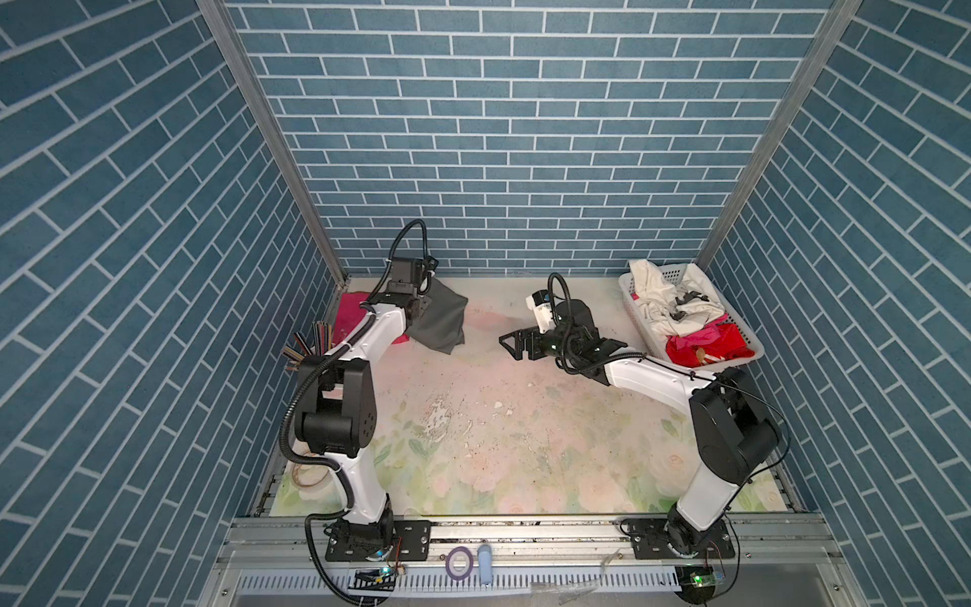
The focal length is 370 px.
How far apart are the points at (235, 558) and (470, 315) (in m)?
0.75
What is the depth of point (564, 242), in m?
1.16
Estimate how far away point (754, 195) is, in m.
1.00
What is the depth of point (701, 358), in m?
0.96
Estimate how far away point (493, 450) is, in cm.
87.2
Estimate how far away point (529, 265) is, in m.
1.25
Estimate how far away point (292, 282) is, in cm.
99.2
